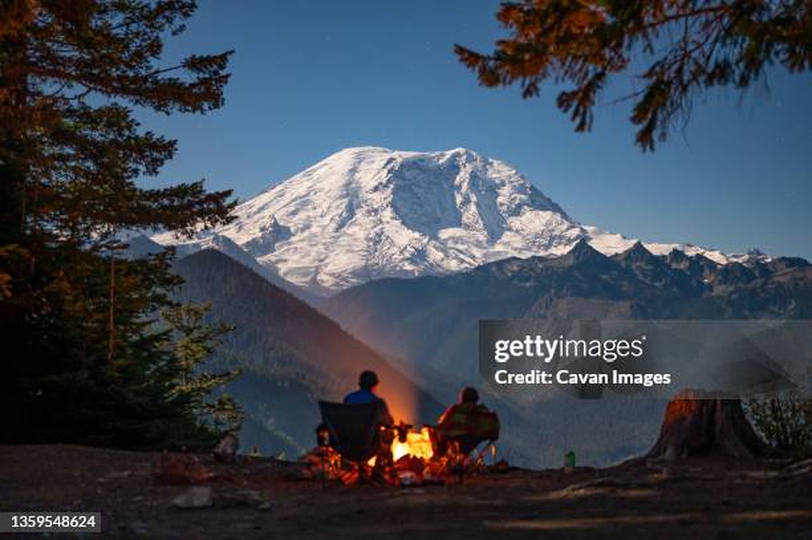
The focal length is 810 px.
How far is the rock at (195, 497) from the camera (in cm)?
668.8
